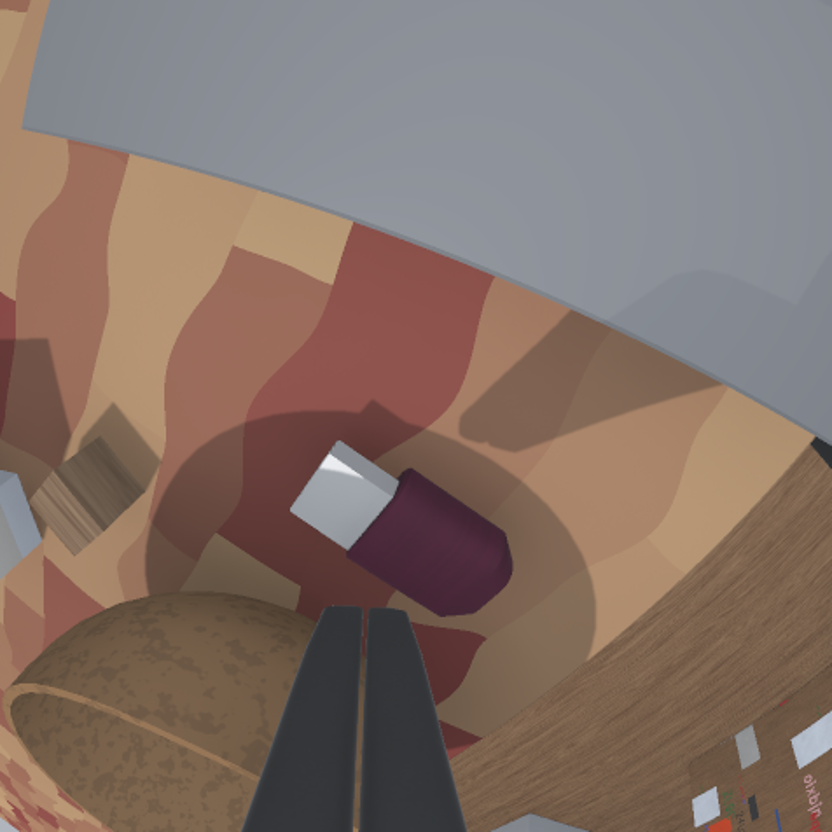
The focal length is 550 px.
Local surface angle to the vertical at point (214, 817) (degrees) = 13
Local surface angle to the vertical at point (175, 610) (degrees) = 20
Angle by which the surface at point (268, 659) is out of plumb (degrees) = 13
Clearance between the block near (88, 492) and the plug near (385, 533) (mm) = 54
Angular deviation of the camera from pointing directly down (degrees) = 27
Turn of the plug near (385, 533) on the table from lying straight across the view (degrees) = 34
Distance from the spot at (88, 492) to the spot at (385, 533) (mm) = 82
